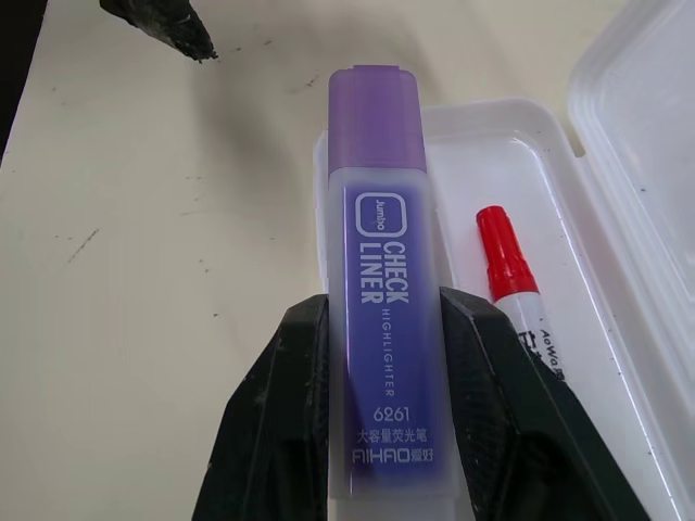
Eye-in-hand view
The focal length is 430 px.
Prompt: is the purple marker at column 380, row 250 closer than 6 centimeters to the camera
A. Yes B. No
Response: B

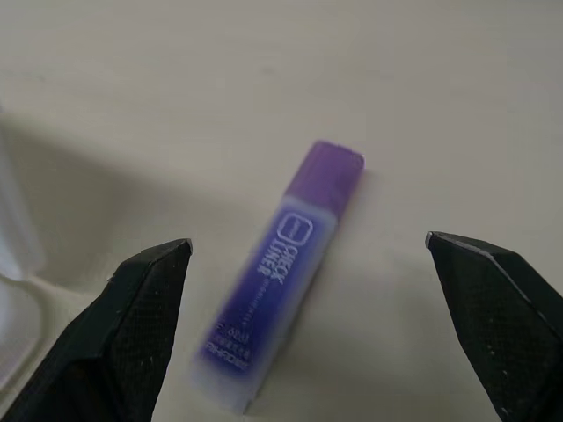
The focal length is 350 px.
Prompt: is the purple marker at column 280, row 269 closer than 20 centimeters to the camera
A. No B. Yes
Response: B

